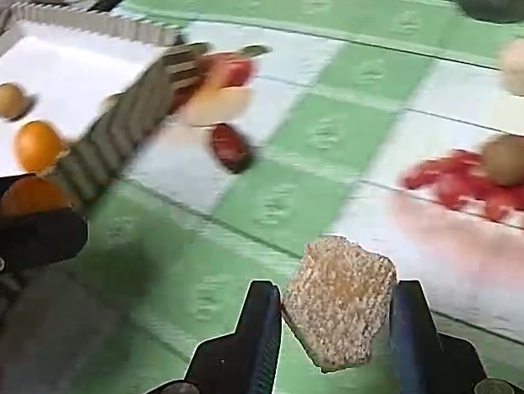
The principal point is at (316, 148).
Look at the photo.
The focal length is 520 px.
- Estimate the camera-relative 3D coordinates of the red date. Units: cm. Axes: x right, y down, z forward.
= (-4.7, -0.8, 24.5)
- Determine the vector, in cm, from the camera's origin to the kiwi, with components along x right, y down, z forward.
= (7.2, -0.2, 20.0)
